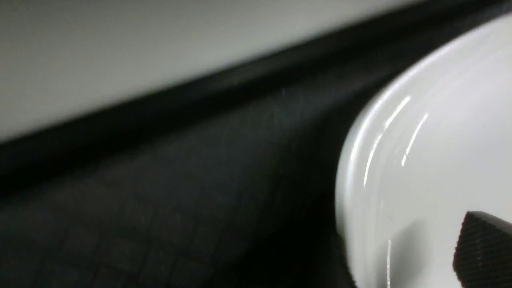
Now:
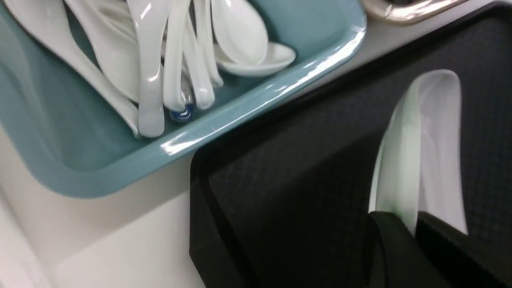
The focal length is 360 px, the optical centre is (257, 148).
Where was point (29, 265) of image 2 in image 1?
out of view
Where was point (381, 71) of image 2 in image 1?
[408, 44]
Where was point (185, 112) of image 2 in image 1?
out of view
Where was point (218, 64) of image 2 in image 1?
out of view
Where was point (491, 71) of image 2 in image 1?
out of view
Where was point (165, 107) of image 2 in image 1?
out of view
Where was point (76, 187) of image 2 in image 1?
out of view
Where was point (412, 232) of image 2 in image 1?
on the gripper
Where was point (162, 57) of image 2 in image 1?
out of view
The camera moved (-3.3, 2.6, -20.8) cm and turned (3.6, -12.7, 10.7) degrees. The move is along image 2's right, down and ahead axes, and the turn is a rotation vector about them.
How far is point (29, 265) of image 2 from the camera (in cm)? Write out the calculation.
Match in image 1: out of view, so can't triangulate
Depth by eye ≈ 25.3 cm
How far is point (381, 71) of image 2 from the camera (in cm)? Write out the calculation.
Match in image 1: (408, 44)
Lens distortion: small
Without the rotation = (408, 44) rotated by (-3.6, 12.7, -10.7) degrees = (485, 20)
Parallax in x = 485 - 381 = 104 px
Pixels from centre = 485 - 257 = 228 px
Depth = (focal length × move right - pixels from centre × move ahead) / parallax = (360 × (-3.3) - 228 × (-20.8)) / 104 = (-1188 - (-4742.4)) / 104 = 3554.4 / 104 = 34.2 cm
